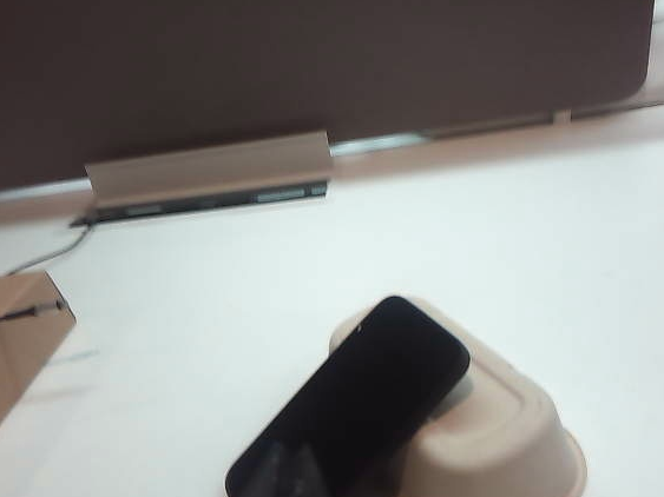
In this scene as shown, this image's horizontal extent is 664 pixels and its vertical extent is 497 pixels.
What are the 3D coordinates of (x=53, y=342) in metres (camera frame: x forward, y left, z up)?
(0.508, 0.260, -0.088)

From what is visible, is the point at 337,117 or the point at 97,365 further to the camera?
the point at 337,117

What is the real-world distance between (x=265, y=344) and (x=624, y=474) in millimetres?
276

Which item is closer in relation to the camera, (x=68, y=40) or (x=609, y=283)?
(x=609, y=283)

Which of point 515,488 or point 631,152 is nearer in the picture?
point 515,488

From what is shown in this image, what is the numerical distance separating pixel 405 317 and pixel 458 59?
0.482 meters

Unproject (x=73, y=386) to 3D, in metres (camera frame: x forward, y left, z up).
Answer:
(0.458, 0.218, -0.117)

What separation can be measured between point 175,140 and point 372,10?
1.112ft

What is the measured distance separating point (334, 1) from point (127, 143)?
37.0 cm

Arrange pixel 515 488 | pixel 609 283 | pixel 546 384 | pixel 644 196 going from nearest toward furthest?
pixel 515 488, pixel 546 384, pixel 609 283, pixel 644 196

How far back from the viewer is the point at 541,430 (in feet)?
0.894

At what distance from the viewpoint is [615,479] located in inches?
11.59

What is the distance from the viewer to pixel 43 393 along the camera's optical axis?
0.458 m

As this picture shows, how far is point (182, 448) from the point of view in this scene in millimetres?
377

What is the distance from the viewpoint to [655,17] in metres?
0.730

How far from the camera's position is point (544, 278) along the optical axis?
1.508ft

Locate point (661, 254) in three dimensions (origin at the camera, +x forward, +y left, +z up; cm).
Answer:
(45.6, -28.2, -0.6)

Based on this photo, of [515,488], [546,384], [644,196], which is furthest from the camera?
[644,196]

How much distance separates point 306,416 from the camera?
31.6 cm

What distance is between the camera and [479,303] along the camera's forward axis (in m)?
0.448

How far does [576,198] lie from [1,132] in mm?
811

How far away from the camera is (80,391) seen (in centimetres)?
45.2

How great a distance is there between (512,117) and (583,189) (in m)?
0.196
